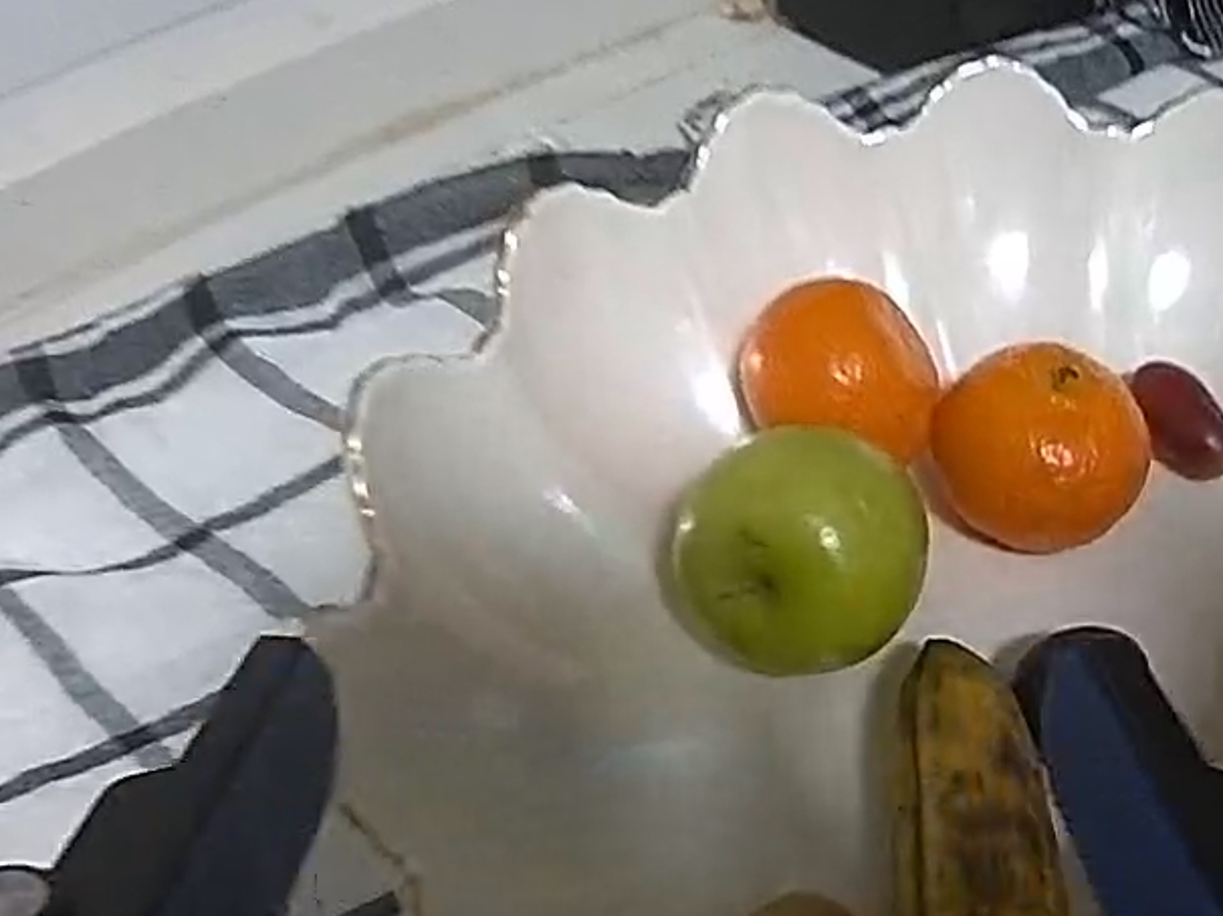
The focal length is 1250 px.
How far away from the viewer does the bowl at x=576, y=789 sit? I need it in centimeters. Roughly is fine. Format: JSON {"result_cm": 21}
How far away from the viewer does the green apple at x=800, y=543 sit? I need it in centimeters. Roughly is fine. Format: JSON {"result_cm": 22}
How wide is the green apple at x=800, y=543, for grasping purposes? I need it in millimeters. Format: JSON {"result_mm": 47}
